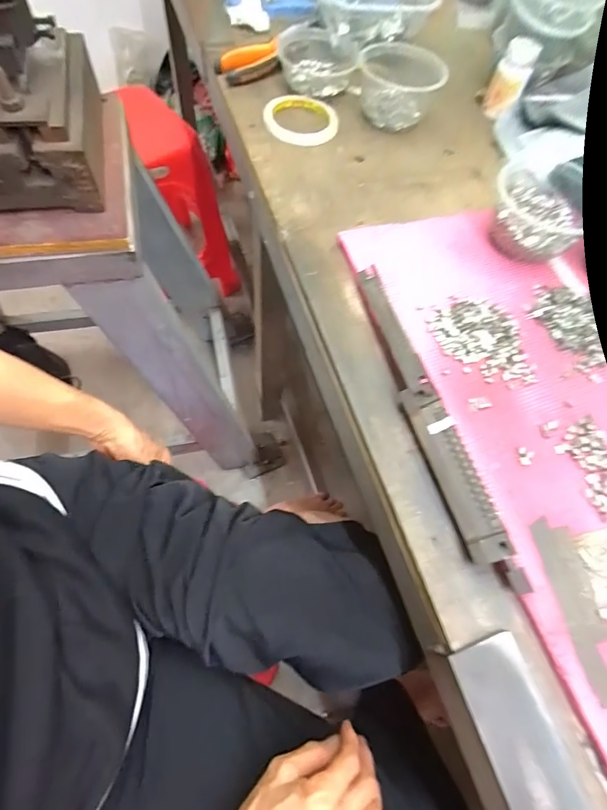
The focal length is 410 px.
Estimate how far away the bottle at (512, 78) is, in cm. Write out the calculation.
Opposite edges: (529, 38), (489, 119)
True size ≈ 12.7 cm
Size in pixels = √((529 − 489)² + (119 − 38)²) = 90 px
Depth = focal length × true size ÷ size in pixels = 410 × 12.7 ÷ 90 = 57.9 cm
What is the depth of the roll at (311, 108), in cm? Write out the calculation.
Opposite edges: (263, 111), (338, 131)
True size ≈ 10.6 cm
Size in pixels = √((338 − 263)² + (131 − 111)²) = 78 px
Depth = focal length × true size ÷ size in pixels = 410 × 10.6 ÷ 78 = 55.7 cm
